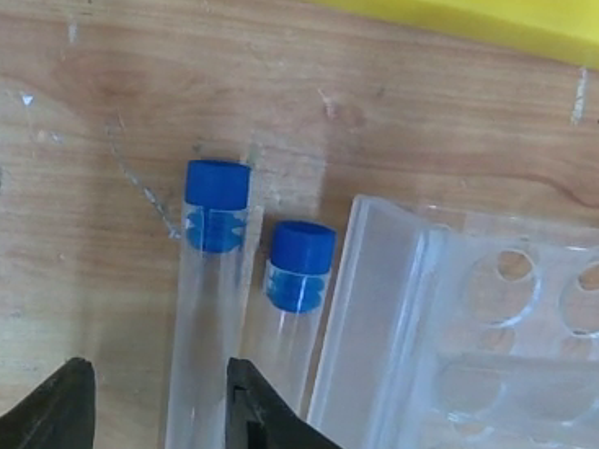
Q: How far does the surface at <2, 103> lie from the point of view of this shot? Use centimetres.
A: approx. 13.3 centimetres
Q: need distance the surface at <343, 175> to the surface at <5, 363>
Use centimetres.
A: approx. 8.3 centimetres
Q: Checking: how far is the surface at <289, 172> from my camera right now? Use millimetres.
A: approx. 149 millimetres
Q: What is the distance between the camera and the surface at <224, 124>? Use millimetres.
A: approx. 144 millimetres
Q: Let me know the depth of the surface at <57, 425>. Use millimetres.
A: approx. 99 millimetres
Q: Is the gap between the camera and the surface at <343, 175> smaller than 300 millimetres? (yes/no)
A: yes
